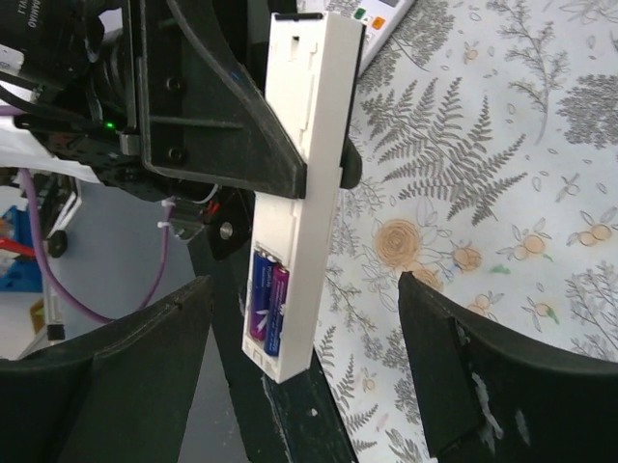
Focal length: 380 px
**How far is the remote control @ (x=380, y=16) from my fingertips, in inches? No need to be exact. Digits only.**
11

